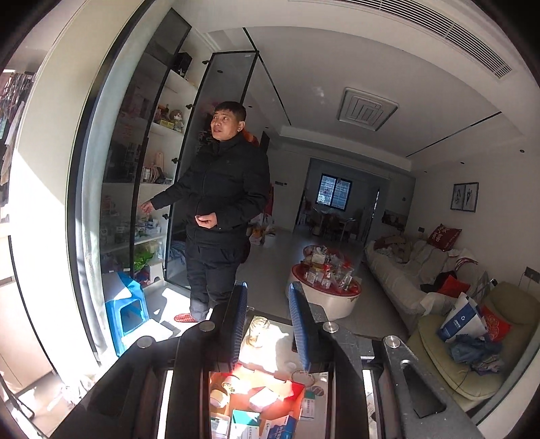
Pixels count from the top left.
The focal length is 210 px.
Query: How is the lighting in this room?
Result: Uneven, with bright patches and shadows
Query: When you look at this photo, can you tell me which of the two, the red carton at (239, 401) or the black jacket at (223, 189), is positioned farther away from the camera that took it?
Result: black jacket
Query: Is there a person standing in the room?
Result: Yes, on the left side
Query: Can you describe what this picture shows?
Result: A person in dark clothes stands by tall shelves in a cluttered living room with a couch, a round table covered in items, and a dark gripper in the foreground.
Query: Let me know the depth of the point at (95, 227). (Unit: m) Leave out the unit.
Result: 0.61
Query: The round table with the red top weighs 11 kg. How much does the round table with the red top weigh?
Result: The round table with the red top weighs 11 kg.
